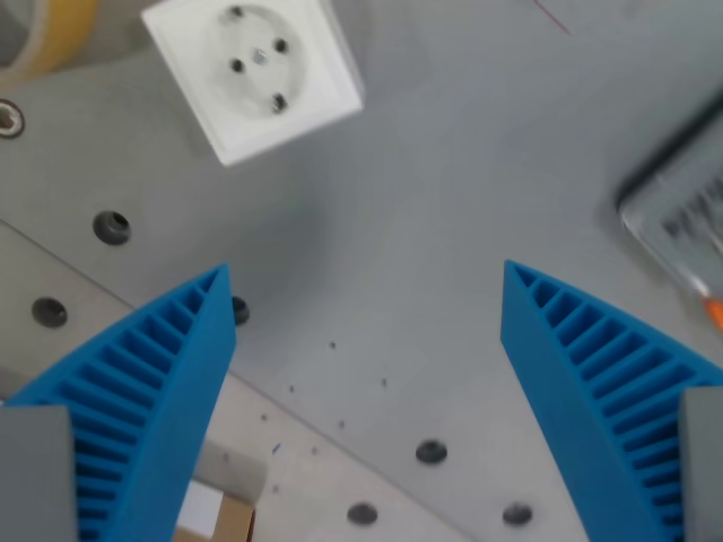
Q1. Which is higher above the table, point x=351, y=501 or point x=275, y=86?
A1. point x=275, y=86

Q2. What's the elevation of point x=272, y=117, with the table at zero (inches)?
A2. 1.9 inches

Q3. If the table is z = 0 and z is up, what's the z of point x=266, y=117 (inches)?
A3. 1.9 inches

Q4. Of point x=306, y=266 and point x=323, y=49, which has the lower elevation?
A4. point x=306, y=266

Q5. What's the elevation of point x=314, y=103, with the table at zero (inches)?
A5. 1.9 inches

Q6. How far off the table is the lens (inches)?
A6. 12.2 inches

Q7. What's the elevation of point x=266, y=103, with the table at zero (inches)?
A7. 1.6 inches

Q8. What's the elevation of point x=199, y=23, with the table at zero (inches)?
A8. 1.9 inches

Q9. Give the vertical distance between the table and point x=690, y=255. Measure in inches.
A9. 0.6 inches

